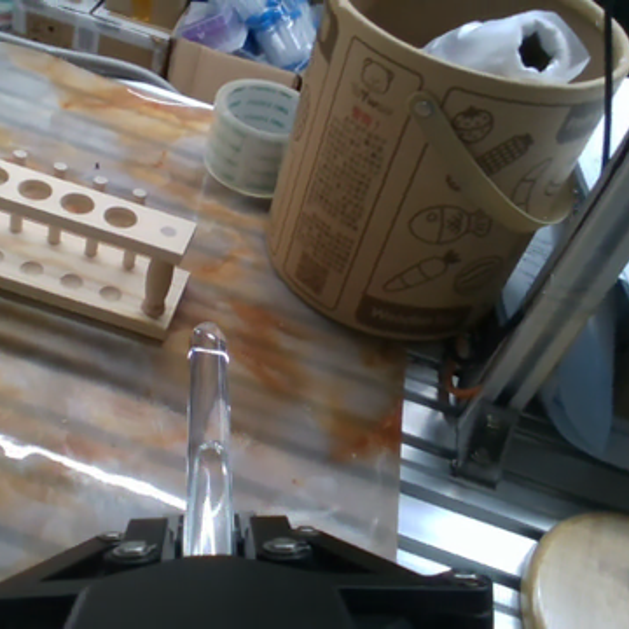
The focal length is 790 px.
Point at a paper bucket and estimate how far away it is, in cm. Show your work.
Position in the image: (425, 180)
Edges: (297, 119), (571, 190)
Span in pixels = √((571 - 297)² + (190 - 119)²) = 283 px
True span ≈ 19.3 cm
Depth = focal length · true span / span in pixels = 790 · 19.3 / 283 = 53.9 cm
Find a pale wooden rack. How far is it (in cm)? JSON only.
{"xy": [30, 252], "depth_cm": 57.0}
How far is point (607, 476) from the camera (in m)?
0.551
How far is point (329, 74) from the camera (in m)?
0.509
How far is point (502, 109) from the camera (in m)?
0.454
